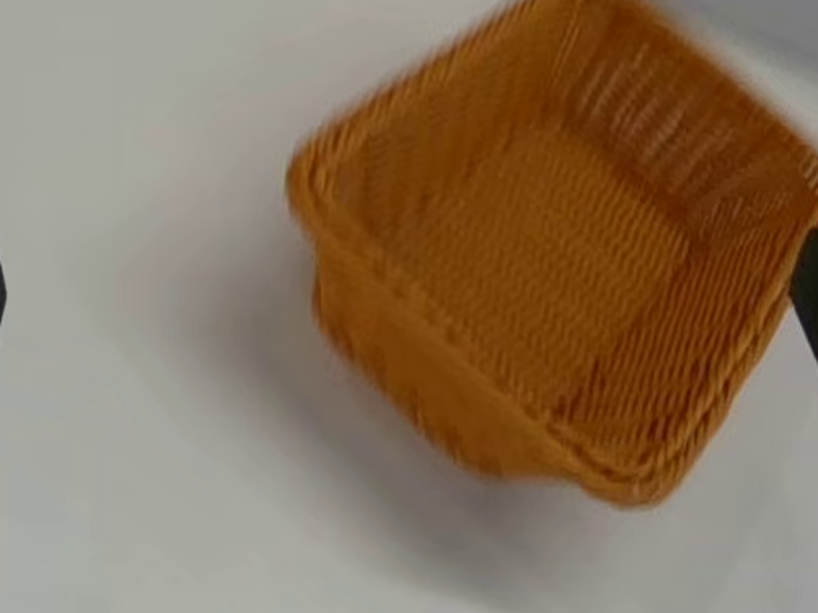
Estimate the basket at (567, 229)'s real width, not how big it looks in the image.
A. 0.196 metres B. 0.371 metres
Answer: A
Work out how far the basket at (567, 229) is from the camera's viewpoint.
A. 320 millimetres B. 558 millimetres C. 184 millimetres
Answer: B
